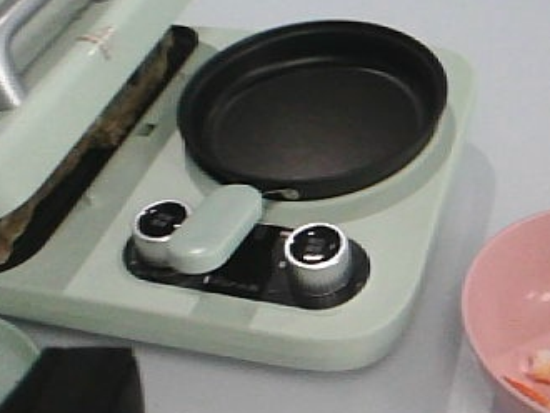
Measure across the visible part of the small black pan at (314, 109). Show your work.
Real size ≈ 16.0 cm
Edges: (179, 109), (442, 109)
Size in the image = 442 − 179 = 263 px
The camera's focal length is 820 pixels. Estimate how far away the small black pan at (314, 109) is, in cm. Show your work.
Depth = focal length × real size ÷ size in the image = 820 × 16.0 ÷ 263 = 49.9 cm
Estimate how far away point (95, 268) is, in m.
0.431
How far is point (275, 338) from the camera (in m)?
0.390
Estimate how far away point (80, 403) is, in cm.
8.8
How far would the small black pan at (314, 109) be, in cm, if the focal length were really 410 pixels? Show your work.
Depth = focal length × real size ÷ size in the image = 410 × 16.0 ÷ 263 = 24.9 cm
